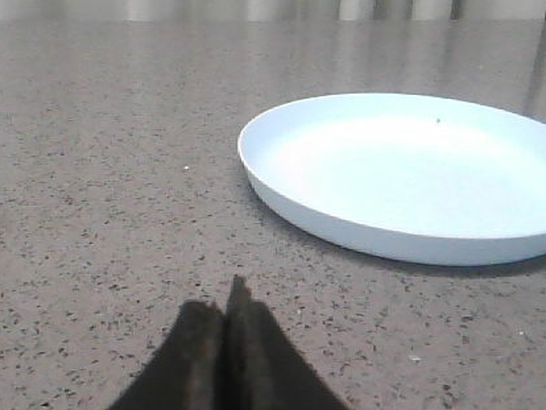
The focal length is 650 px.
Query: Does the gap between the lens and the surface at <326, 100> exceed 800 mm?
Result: Nope.
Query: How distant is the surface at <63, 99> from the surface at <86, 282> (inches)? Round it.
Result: 10 in.
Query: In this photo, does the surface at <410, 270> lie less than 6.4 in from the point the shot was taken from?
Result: Nope.
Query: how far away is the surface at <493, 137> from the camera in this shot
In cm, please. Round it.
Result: 40 cm.
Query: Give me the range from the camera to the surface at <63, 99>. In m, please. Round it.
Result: 0.46 m.
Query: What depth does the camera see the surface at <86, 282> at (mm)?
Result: 255 mm.
